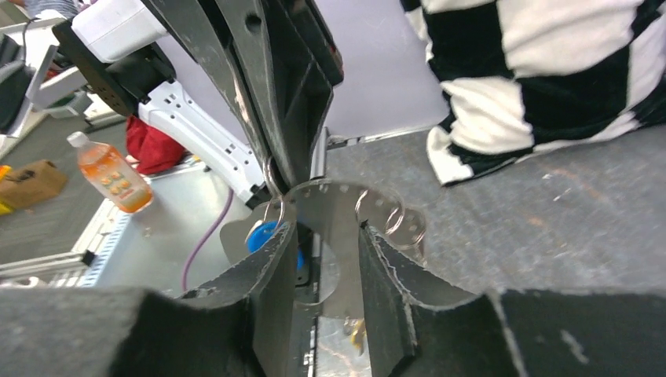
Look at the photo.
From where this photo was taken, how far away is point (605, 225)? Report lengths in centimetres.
46.7 cm
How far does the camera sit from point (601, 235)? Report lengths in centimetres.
46.0 cm
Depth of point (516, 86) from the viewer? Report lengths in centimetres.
50.5 cm
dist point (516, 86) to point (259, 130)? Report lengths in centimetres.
48.3 cm
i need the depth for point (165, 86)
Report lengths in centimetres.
46.1 cm
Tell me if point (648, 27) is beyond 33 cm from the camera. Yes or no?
yes
